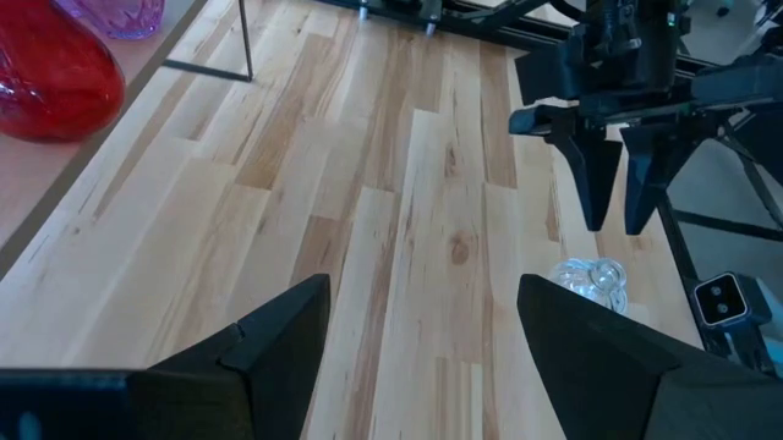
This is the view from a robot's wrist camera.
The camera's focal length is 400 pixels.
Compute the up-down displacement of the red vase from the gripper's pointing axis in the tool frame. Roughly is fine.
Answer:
2 inches up.
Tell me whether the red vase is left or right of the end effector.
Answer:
Left.
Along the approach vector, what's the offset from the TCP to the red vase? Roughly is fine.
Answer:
4 inches.
